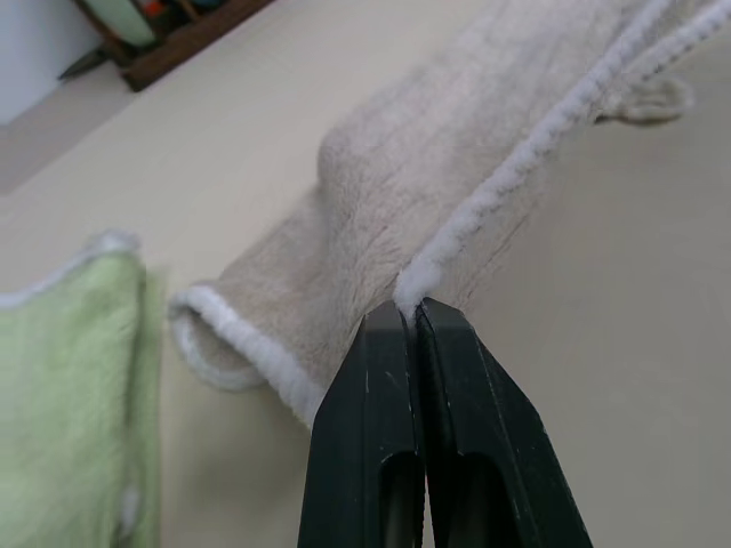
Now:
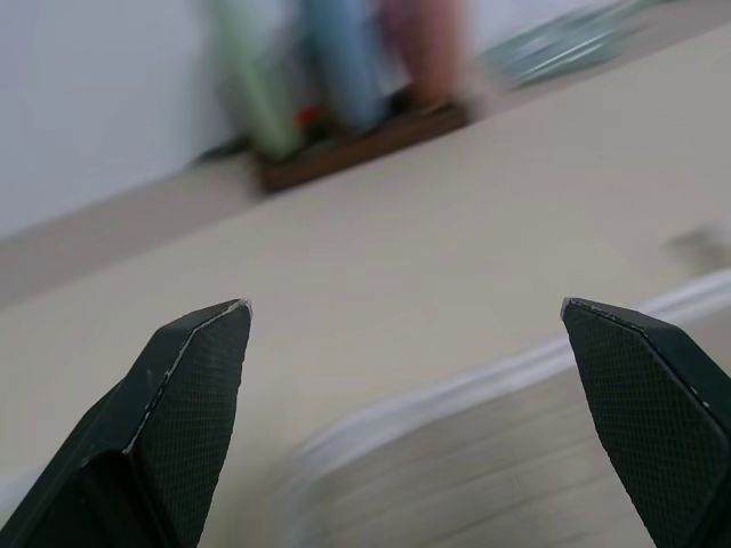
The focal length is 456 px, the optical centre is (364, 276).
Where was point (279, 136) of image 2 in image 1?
[135, 26]
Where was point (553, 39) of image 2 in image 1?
out of view
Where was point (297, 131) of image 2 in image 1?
[152, 19]
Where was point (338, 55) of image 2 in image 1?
out of view
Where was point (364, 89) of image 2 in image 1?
out of view
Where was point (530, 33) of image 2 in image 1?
out of view
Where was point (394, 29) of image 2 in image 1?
out of view
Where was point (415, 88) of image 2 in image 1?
out of view
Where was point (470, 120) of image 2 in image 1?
out of view
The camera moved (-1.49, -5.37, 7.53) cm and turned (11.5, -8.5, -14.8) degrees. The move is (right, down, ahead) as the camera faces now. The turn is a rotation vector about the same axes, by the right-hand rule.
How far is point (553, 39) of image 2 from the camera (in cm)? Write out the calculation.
Same point in image 1: out of view, so can't triangulate
Estimated depth ≈ 47.6 cm
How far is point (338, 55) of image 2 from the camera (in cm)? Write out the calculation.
Same point in image 1: out of view, so can't triangulate
Estimated depth ≈ 34.5 cm
